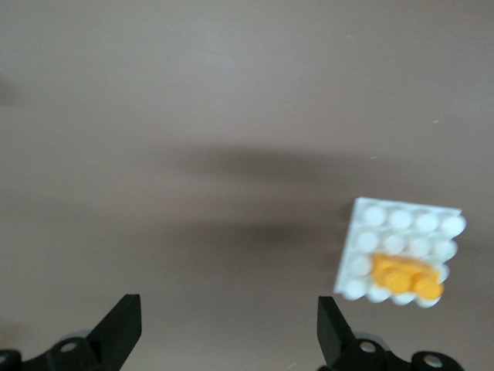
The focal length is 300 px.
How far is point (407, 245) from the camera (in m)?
0.352
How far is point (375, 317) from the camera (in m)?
0.402
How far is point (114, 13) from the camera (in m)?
0.298
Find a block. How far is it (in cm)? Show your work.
Position in the image: (400, 245)
Edge pixels: (344, 246), (447, 259)
Size in the image = sqrt((447 - 344)**2 + (259 - 246)**2) = 104 px
Actual size ~ 12.2 cm
Distance from the camera = focal length * actual size / size in the image = 300 * 12.2 / 104 = 35.2 cm
